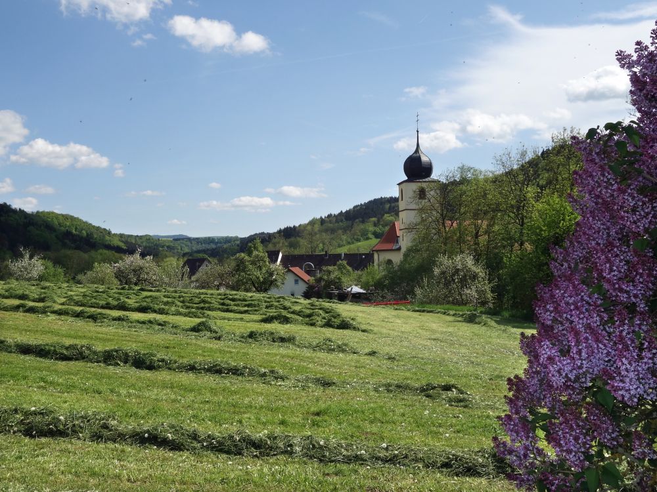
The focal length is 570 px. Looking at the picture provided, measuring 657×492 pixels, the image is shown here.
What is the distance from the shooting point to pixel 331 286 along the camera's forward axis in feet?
260

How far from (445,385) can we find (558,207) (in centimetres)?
3047

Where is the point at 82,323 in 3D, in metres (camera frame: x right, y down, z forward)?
(-10.83, 3.40, 25.22)

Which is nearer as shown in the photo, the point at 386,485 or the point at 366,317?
the point at 386,485

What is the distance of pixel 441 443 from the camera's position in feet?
30.6

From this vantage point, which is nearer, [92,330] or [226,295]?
[92,330]

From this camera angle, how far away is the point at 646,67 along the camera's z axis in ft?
13.6

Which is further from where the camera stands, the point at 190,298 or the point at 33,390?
the point at 190,298

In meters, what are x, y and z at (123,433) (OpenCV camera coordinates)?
(-3.32, 3.05, 9.29)

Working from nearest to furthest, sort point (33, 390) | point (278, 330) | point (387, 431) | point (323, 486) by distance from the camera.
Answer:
point (323, 486), point (387, 431), point (33, 390), point (278, 330)

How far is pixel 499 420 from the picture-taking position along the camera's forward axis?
4.54m

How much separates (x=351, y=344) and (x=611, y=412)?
19908mm

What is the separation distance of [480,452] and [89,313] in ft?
75.7

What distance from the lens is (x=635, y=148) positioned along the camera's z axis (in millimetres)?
3996

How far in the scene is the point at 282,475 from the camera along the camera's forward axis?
299 inches

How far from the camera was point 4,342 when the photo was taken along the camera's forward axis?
1756 centimetres

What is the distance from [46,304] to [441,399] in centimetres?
2350

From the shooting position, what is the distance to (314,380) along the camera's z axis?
1520cm

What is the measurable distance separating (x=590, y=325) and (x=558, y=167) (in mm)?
51257

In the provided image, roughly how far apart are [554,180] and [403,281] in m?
20.4

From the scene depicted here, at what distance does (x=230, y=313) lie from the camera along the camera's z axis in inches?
1359

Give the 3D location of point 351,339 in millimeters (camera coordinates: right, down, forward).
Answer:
(1035, 4275, 26172)

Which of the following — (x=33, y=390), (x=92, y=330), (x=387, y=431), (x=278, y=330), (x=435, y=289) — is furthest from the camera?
(x=435, y=289)
